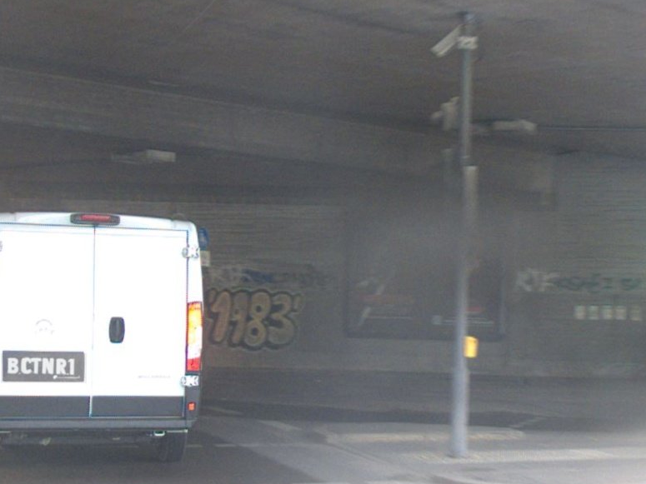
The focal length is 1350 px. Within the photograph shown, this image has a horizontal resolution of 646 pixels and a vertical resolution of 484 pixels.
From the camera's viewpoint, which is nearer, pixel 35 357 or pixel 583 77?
pixel 35 357

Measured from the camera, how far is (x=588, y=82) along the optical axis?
1754 cm

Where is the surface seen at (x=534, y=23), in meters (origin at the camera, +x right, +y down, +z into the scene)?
(2.22, -2.18, 14.10)

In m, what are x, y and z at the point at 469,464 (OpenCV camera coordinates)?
(1.37, 1.99, 12.53)

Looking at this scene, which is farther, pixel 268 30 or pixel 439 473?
pixel 268 30

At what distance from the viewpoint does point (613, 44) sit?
15.0m

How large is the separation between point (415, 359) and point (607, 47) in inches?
691

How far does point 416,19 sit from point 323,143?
12978 mm

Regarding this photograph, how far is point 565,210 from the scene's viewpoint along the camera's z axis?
31428mm

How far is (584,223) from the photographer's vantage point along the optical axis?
103 ft

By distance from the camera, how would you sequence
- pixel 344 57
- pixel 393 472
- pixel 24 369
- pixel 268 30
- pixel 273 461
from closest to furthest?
pixel 24 369 → pixel 393 472 → pixel 273 461 → pixel 268 30 → pixel 344 57

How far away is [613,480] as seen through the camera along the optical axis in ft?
35.1

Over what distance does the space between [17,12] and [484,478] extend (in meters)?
7.17

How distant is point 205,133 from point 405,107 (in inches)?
221

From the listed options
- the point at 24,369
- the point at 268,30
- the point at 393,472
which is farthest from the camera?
the point at 268,30

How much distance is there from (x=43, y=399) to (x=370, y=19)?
17.6ft

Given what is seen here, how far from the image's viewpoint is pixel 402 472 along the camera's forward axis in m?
12.1

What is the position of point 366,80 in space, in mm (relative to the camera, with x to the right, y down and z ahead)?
(583, -2078, 18215)

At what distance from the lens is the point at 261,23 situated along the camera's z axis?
14553 millimetres

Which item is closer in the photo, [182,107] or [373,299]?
[182,107]

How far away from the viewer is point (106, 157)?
27.6 m

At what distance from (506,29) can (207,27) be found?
3.27 m

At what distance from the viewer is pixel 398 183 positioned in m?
31.3
